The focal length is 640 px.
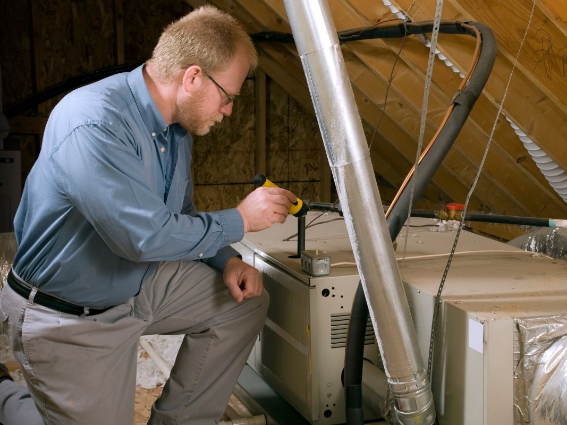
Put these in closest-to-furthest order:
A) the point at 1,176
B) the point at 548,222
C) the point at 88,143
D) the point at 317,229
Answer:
the point at 88,143
the point at 548,222
the point at 317,229
the point at 1,176

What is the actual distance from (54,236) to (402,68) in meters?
1.56

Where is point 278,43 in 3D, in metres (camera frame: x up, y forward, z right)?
(0.87, 3.32, -0.03)

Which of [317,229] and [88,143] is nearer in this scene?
[88,143]

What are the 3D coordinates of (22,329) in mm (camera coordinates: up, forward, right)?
(-259, 1432, -579)

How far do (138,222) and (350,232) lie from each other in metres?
0.45

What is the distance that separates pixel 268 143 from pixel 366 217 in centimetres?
342

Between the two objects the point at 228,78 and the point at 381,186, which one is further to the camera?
the point at 381,186

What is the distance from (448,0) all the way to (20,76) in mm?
2874

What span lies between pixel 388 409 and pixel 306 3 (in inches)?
34.4

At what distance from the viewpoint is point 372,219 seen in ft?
3.62

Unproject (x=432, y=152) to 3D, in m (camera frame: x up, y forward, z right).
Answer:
(0.13, 1.40, 0.33)

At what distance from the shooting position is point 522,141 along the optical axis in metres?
2.18

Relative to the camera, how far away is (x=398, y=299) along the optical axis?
45.2 inches

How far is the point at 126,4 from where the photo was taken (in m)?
4.07

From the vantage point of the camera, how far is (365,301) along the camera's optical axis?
1.34m

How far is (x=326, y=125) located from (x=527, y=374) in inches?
23.8

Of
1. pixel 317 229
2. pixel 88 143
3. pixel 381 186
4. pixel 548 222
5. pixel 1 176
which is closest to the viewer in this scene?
pixel 88 143

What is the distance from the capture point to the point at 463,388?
1.25 meters

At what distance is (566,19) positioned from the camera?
1.54m

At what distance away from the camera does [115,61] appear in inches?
158

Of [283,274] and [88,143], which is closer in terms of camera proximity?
[88,143]

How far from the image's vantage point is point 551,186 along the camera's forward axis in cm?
249
